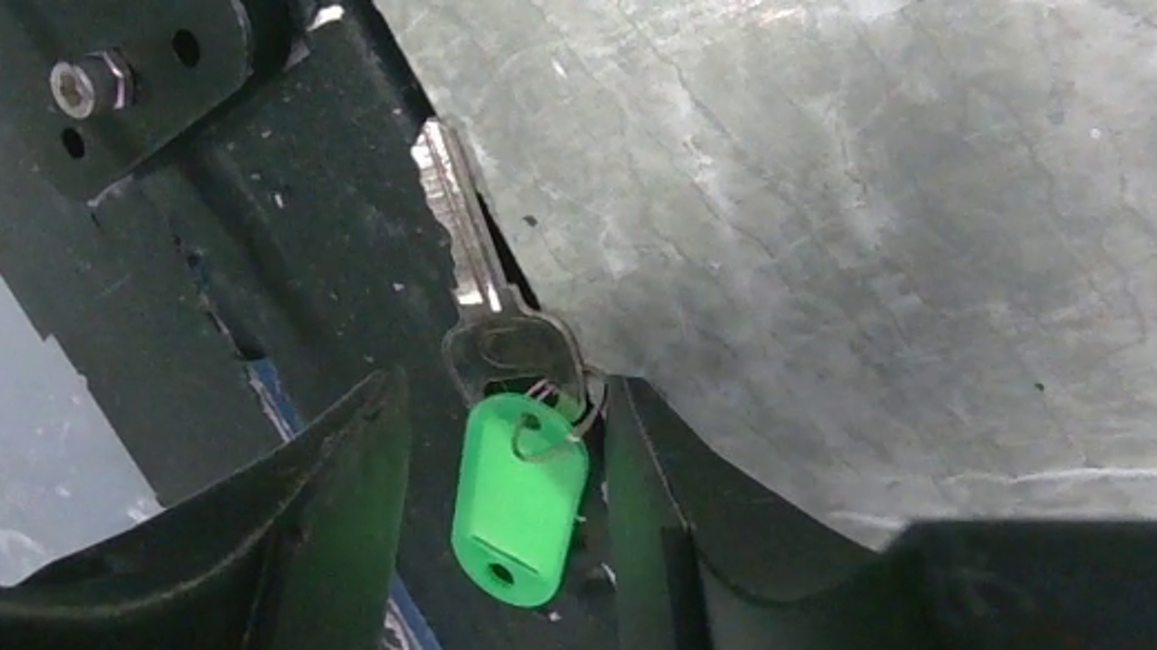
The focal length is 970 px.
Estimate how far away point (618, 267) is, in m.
0.15
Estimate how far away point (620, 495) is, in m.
0.13
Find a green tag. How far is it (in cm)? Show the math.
Pixel: (525, 464)
Opposite edges: (459, 488), (577, 512)
Size in pixels = sqrt((577 - 459)^2 + (512 - 488)^2) = 120 px
Actual size: about 2.2 cm
Distance = focal length * actual size / size in pixels = 970 * 2.2 / 120 = 17.8 cm
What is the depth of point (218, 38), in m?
0.15
